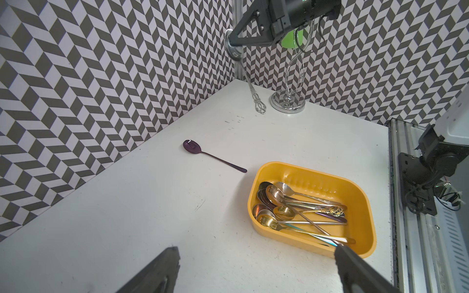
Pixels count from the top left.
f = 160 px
### Does the TCP fall short of the purple spoon located at (193, 148) after 33 in along its heading? Return a boolean.
False

### Need the left-right offset of the purple spoon located at (193, 148) wrt the fingertips. Roughly is fine.
Left 6 in.

